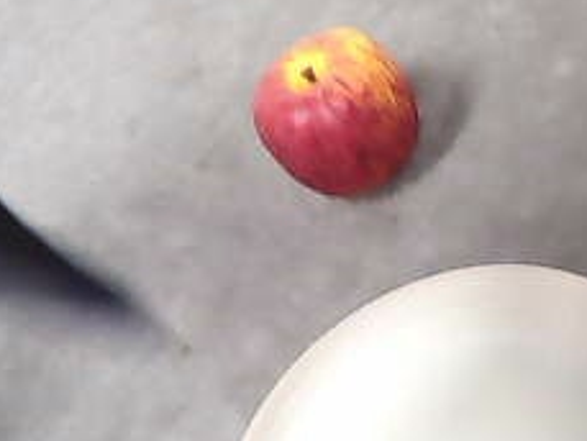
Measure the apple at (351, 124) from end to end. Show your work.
Actual size ≈ 7.6 cm
Edges: (282, 55), (398, 171)
Size in the image = √((398 − 282)² + (171 − 55)²) = 164 px
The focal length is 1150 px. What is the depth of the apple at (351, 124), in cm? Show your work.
Depth = focal length × actual size / size in the image = 1150 × 7.6 / 164 = 53.3 cm
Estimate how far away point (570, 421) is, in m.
0.443
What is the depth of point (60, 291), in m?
0.285
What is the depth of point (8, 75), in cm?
78.7
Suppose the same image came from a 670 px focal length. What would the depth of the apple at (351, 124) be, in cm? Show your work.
Depth = focal length × actual size / size in the image = 670 × 7.6 / 164 = 31.0 cm
